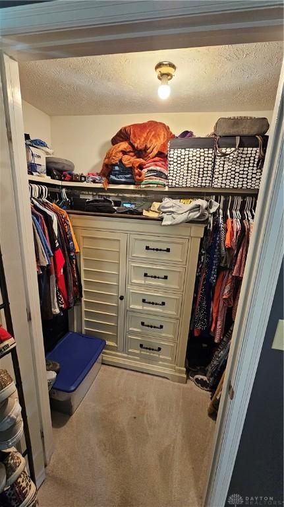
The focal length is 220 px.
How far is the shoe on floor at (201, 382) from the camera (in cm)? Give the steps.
Endpoints: (194, 383), (210, 383)
Actual size ≈ 15.4 cm
Apparent size = 210 − 194 = 16 px
Depth = focal length × actual size ÷ apparent size = 220 × 15.4 ÷ 16 = 211.8 cm
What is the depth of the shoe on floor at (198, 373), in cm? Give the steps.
Endpoints: (187, 373), (205, 373)
Actual size ≈ 18.1 cm
Apparent size = 205 − 187 = 18 px
Depth = focal length × actual size ÷ apparent size = 220 × 18.1 ÷ 18 = 221.2 cm
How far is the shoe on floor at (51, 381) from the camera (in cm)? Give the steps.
Endpoints: (48, 371), (49, 391)
Actual size ≈ 14.8 cm
Apparent size = √((49 − 48)² + (391 − 371)²) = 20 px
Depth = focal length × actual size ÷ apparent size = 220 × 14.8 ÷ 20 = 162.8 cm
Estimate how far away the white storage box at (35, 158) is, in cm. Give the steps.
Endpoints: (35, 147), (36, 173)
Actual size ≈ 21.1 cm
Apparent size = √((36 − 35)² + (173 − 147)²) = 26 px
Depth = focal length × actual size ÷ apparent size = 220 × 21.1 ÷ 26 = 178.5 cm
